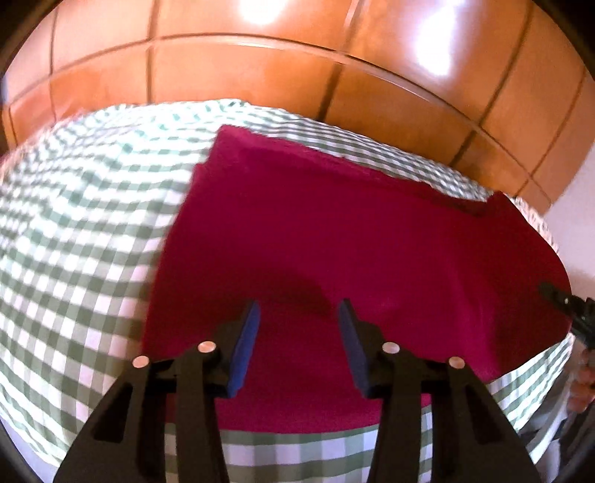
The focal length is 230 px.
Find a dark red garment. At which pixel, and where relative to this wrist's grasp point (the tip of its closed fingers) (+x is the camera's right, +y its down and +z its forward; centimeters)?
(335,242), offset (2.8, -4.1, 3.5)

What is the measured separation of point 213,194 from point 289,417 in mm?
160

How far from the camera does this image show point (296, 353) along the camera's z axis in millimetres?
118

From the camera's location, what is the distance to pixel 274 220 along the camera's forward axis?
6.49 inches

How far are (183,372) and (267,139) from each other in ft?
0.704

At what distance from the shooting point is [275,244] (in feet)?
0.499

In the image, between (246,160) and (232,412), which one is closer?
(232,412)

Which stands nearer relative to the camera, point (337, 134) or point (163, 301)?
point (163, 301)

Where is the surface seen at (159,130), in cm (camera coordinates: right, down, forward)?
(-19.1, -16.6, 24.4)

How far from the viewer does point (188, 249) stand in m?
0.134

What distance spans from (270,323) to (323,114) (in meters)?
0.455

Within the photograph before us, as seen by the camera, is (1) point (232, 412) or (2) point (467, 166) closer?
(1) point (232, 412)

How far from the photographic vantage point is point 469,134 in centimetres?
41.8

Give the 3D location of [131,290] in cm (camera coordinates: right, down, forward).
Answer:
(-12.2, 3.0, 13.5)

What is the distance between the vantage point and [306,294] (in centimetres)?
13.8

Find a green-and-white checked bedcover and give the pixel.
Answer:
(74, 260)

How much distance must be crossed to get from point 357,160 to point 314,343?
0.264m

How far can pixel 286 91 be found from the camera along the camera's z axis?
0.385 meters

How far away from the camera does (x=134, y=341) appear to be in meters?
0.114
